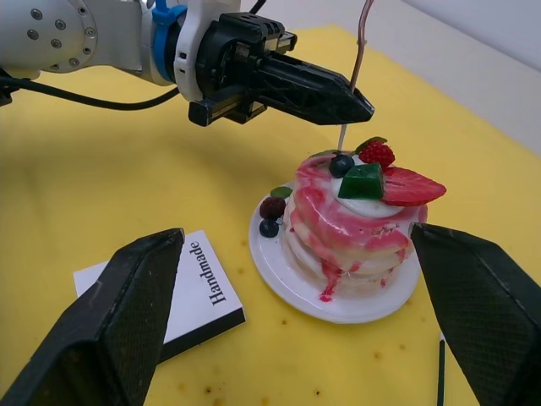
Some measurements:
Identify whichever of the point at (494, 68) and the strawberry at (407, 187) lies farther from the camera. -> the point at (494, 68)
From this vantage point, how far off is the point at (164, 320)? -> around 85 mm
is the point at (360, 256) nearer to camera compared to the point at (521, 305)
Write 1 for yes and 0 for no. -> 0
How much distance separates the camera from the point at (24, 222)? -> around 235 mm
Depth reading at the point at (224, 288)? -> around 208 mm
How far does the point at (76, 248) lie from the point of view of this shot? -> around 226 mm
How far is the strawberry at (407, 187) to the point at (494, 68)? -> around 515 mm
Checking: how far is the point at (24, 222) from the point at (76, 248)? -> around 48 mm
